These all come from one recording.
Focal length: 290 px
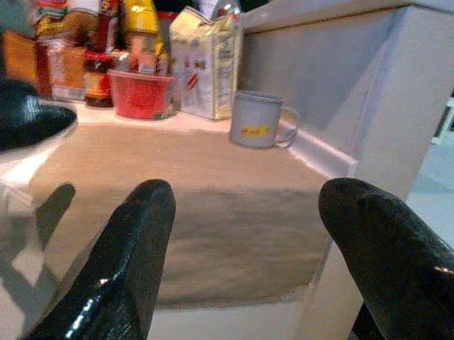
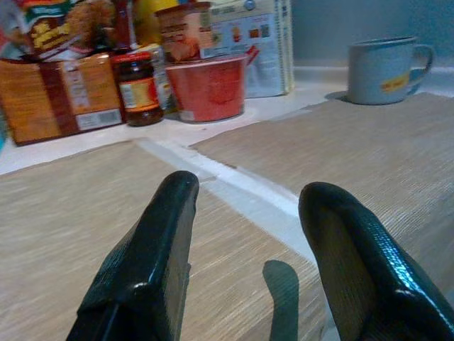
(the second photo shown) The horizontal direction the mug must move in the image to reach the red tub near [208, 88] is left.
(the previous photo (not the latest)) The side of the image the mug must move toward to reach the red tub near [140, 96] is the left.
